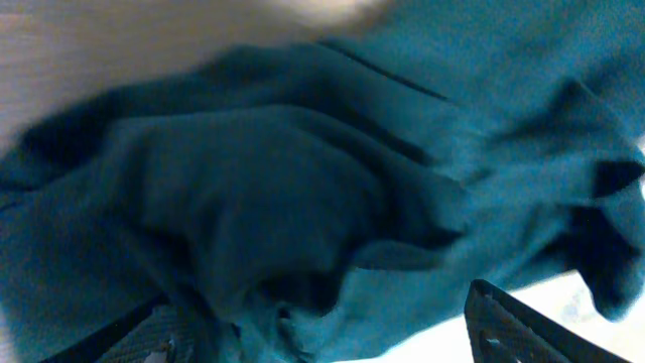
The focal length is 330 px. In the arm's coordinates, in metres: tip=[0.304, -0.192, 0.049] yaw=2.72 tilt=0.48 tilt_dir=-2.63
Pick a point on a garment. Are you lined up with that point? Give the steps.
Garment: at (298, 186)
Where the gripper would land: (293, 258)
Error right in the image ≈ 0.003 m
Error up in the image ≈ 0.029 m
Image right, in the arm's axes = (cos(yaw), sin(yaw)) = (cos(2.72), sin(2.72)) = (-0.912, 0.409)
Image up, in the arm's axes = (-sin(yaw), cos(yaw)) = (-0.409, -0.912)
Move = error right * image right + error up * image up = 0.003 * (-0.912, 0.409) + 0.029 * (-0.409, -0.912) = (-0.015, -0.025) m
New position = tip + move = (0.304, -0.192) + (-0.015, -0.025) = (0.289, -0.217) m
Distance to move = sqrt((-0.015)^2 + (-0.025)^2) = 0.029 m
Lined up (within 0.02 m)? 0.029 >= 0.02, so no
